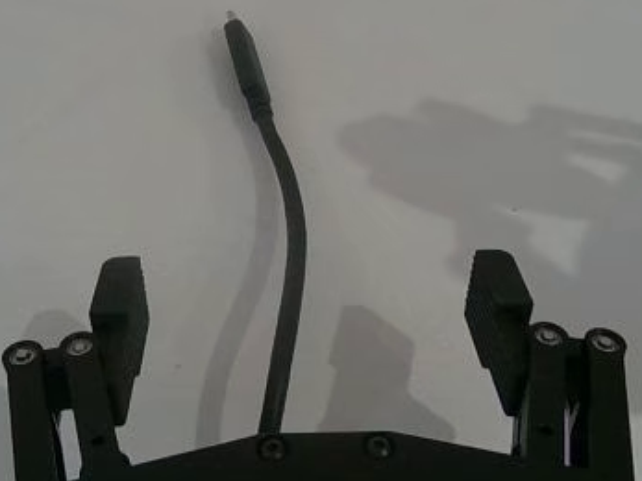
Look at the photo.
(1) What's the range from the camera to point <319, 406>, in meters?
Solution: 0.21 meters.
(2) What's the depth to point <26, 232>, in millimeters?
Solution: 226 millimeters.
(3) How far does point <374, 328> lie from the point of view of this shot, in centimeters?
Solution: 23 centimeters.
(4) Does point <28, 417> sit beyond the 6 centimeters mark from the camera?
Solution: Yes.
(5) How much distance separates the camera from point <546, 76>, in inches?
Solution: 11 inches.
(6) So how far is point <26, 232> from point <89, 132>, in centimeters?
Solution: 4 centimeters.
